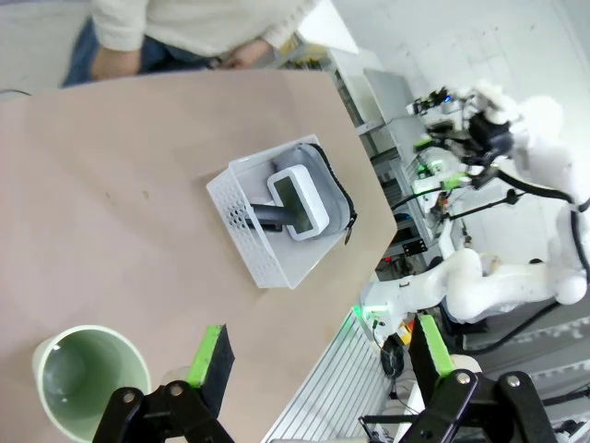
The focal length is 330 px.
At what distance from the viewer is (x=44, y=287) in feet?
0.94

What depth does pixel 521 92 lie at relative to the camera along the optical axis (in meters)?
2.23

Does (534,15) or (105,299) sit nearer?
(105,299)

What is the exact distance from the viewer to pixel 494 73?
7.547ft

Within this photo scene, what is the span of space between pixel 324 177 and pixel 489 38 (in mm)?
2719

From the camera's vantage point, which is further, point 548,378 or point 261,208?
point 548,378

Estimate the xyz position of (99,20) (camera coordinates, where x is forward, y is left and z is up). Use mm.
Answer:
(375, 319, 342)

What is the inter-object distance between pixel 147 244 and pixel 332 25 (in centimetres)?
132.9

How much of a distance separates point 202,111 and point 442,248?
1909mm

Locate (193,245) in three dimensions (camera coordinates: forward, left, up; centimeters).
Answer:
(47.2, 16.0, -1.0)

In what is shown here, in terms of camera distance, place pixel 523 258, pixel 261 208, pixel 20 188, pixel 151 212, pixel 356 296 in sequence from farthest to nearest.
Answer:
pixel 523 258, pixel 356 296, pixel 261 208, pixel 151 212, pixel 20 188

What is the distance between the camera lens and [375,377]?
1.05 meters

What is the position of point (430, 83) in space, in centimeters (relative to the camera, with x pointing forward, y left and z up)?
(268.2, -117.6, 141.9)

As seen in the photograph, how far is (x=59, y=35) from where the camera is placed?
3.767 feet

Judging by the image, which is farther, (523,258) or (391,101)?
(523,258)

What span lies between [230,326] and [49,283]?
0.889 feet

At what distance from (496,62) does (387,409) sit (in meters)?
2.79

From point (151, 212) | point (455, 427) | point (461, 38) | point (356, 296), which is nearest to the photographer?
point (455, 427)

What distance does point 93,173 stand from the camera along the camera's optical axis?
367 mm

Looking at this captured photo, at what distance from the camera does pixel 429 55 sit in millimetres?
2572

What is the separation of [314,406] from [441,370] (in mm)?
788

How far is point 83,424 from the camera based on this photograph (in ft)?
0.66

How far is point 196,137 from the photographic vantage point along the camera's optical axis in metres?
0.52
